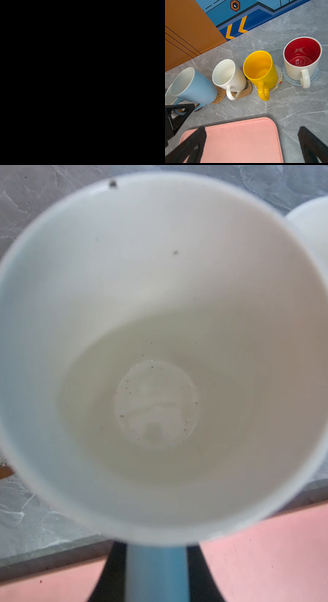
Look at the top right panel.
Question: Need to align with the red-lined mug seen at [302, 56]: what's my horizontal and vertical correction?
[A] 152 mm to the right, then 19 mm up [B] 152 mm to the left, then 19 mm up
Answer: [A]

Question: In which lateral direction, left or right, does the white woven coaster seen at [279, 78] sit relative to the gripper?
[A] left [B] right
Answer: [B]

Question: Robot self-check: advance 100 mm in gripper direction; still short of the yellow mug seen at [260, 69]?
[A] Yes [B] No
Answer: [A]

